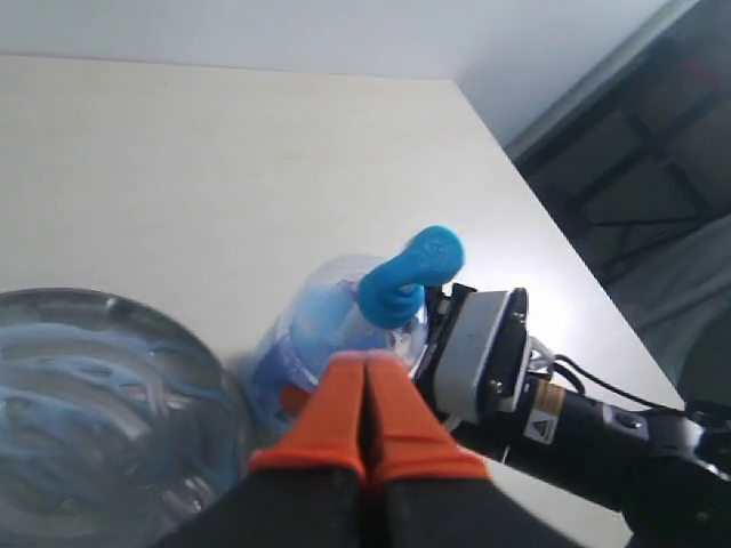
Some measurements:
### Would you say the spot at x=463, y=135 or the spot at x=476, y=282 is farther from the camera?
spot at x=463, y=135

### Estimate depth: the spot at x=176, y=222. (in mm) Just the number.
512

### Estimate how far from the lens the spot at x=486, y=521 is. (in mm) Just the number.
65

### How far into the scene is the spot at x=621, y=90, counting from the camera (mm)? Just the number.
1309

### quick q: the spot at x=568, y=43 under 2000 mm from the cam?
Yes.

### What's the distance between the spot at x=176, y=222 and the spot at x=486, y=521 (mm)? Just the number.
486

### Estimate the distance between the camera and the spot at x=371, y=110. (in mm) Just the number.
799

### What is the Euclidean distance between the spot at x=476, y=282 and the spot at x=568, y=43 (mm)? Just the number.
610

